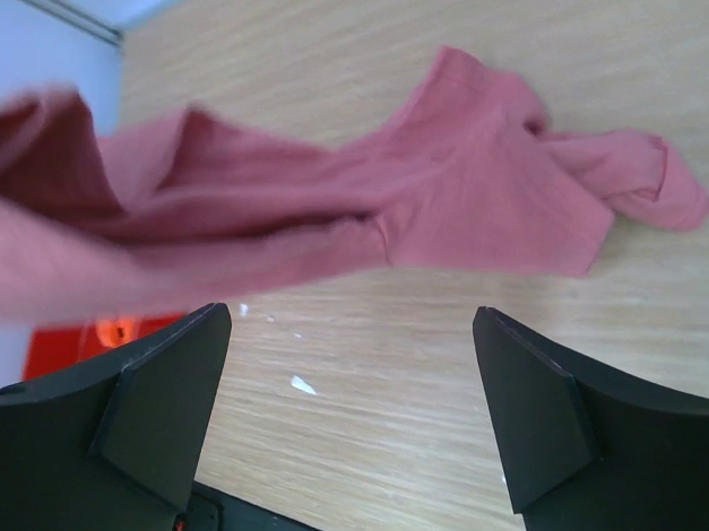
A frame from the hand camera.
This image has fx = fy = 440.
- distance camera to point [417, 148]: 15.9 inches.
- point [242, 472] camera range: 20.5 inches.
- point [224, 318] depth value: 5.8 inches.
- farther object (point [228, 70] | point [597, 14]): Point [228, 70].
- Euclidean point [228, 70]–point [417, 148]: 13.5 inches.
- 3D dist point [224, 318] to point [597, 14]: 14.8 inches.
- lens-to-point [77, 336] distance: 29.3 inches.
